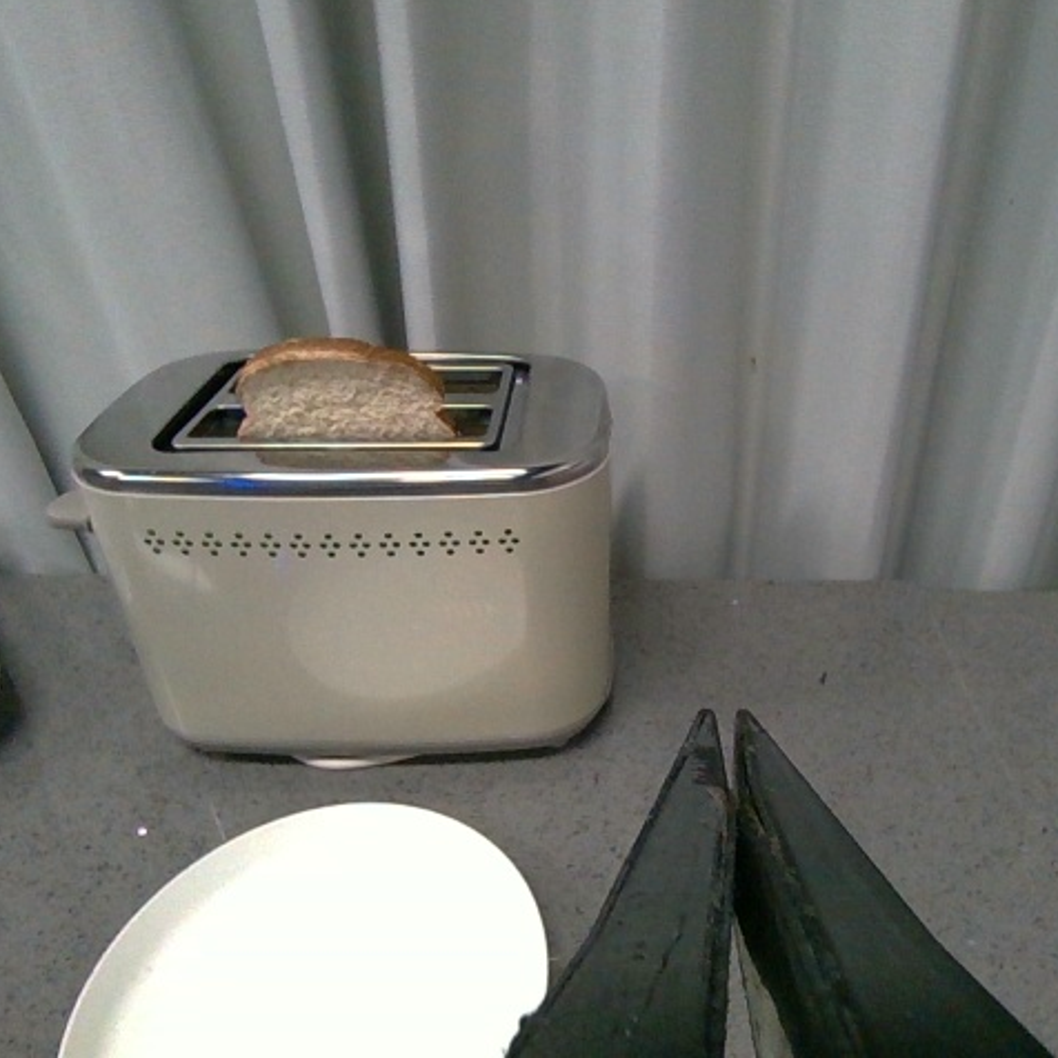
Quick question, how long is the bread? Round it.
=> roughly 9 cm
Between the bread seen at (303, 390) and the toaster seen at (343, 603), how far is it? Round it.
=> roughly 10 cm
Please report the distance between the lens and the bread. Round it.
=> roughly 40 cm
